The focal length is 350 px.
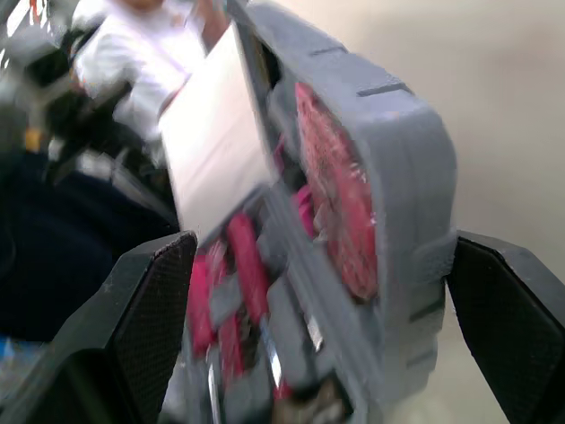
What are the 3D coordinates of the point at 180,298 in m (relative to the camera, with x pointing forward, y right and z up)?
(0.087, -0.025, -0.021)

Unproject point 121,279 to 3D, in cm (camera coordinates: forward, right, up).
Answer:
(6.8, -3.1, -1.3)

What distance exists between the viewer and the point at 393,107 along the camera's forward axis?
0.071 m

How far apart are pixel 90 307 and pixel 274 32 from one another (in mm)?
99

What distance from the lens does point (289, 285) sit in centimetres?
22.2

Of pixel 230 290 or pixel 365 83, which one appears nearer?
pixel 365 83

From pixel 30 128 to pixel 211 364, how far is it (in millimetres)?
269

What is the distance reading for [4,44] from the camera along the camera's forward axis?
26.9 centimetres

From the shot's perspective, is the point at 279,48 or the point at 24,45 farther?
the point at 24,45

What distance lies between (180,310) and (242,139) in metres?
0.336

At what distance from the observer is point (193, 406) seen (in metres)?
0.236

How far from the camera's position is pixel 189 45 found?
102.5cm

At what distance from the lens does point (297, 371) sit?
0.189 metres

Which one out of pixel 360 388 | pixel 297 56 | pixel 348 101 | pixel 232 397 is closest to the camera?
pixel 348 101

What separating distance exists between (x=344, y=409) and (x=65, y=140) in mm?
321

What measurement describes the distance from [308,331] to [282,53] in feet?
0.469

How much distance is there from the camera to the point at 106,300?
0.063 m

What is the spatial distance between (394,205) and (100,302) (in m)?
0.057

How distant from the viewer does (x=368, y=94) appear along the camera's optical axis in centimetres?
7.7

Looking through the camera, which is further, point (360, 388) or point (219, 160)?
point (219, 160)

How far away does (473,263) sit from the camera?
78 millimetres

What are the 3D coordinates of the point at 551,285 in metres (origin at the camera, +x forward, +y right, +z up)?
(0.063, 0.049, -0.013)

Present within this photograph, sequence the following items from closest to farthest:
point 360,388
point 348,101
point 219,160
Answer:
point 348,101
point 360,388
point 219,160
